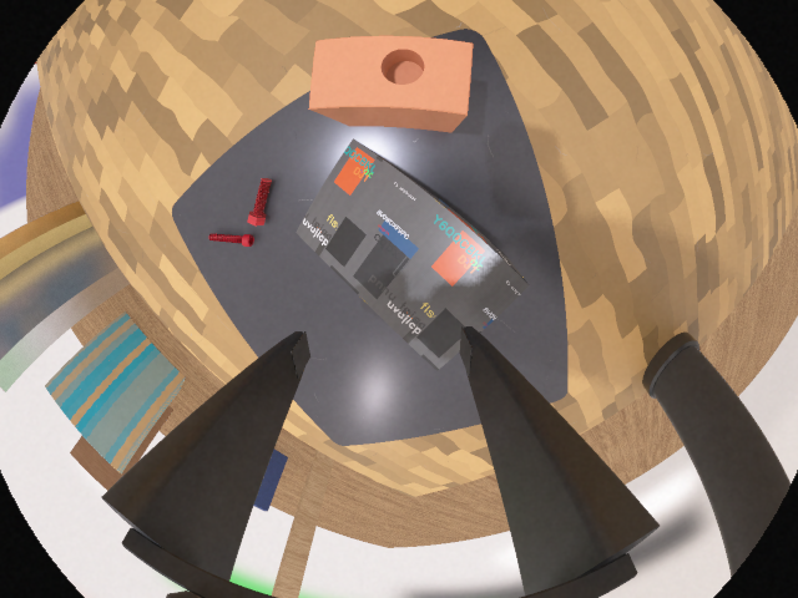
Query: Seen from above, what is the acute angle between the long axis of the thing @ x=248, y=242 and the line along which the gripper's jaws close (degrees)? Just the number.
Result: 10
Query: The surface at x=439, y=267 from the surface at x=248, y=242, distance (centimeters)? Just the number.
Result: 14
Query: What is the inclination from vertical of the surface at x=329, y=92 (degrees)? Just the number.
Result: 90
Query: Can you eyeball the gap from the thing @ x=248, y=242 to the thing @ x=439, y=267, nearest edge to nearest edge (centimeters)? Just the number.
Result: 4
